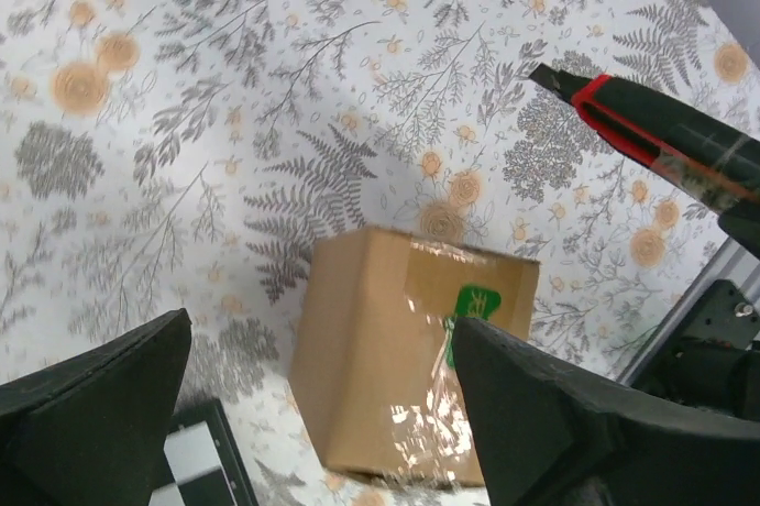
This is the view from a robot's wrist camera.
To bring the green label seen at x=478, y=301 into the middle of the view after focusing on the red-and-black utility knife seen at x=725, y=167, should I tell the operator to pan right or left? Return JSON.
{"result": "left"}
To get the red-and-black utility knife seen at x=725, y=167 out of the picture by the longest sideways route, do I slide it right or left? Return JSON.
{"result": "left"}
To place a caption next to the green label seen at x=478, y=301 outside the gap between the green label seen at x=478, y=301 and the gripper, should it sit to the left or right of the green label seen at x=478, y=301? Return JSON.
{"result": "right"}
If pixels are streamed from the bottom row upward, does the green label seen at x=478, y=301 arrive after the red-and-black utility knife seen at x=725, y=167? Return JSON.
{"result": "no"}
